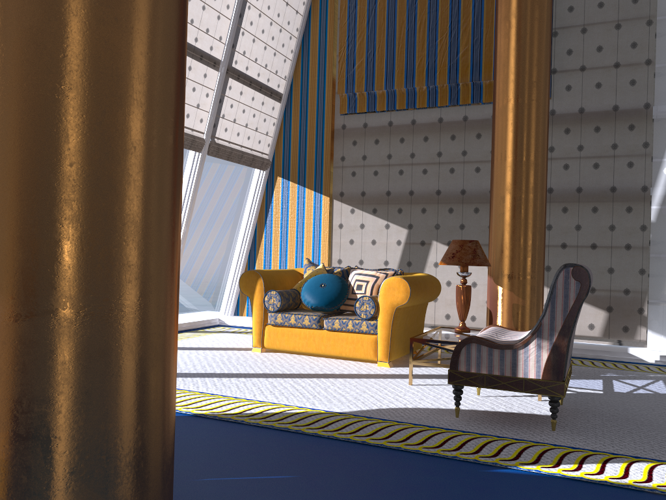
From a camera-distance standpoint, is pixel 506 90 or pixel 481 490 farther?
pixel 506 90

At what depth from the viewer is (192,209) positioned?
6870 mm

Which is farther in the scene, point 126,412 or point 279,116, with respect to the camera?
point 279,116

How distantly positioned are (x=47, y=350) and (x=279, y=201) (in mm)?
7061

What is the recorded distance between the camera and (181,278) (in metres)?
31.1

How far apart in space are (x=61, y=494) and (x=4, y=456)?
0.13 metres

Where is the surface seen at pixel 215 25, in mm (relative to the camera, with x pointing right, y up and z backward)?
(-1444, 2566, -6411)

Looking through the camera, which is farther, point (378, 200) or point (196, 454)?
point (378, 200)

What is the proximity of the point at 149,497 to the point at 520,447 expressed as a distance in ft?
7.55

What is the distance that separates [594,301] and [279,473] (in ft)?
16.3

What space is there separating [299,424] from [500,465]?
1.16 metres

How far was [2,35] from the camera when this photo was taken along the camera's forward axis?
3.52ft

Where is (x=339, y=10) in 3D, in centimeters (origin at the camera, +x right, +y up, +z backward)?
(-8, 330, -777)

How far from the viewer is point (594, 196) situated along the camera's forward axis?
6.48m

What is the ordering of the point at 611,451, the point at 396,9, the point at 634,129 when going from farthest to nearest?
the point at 396,9, the point at 634,129, the point at 611,451

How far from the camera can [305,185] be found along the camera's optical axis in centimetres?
791

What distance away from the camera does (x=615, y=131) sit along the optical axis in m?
6.40

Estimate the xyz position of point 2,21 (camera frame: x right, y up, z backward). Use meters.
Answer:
(-0.64, 0.44, -1.08)

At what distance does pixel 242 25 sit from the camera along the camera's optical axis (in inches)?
269

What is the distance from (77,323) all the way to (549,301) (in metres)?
2.76

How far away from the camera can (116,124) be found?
3.76ft

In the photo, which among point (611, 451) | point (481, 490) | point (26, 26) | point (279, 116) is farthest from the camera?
point (279, 116)

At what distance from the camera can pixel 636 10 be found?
6333 mm
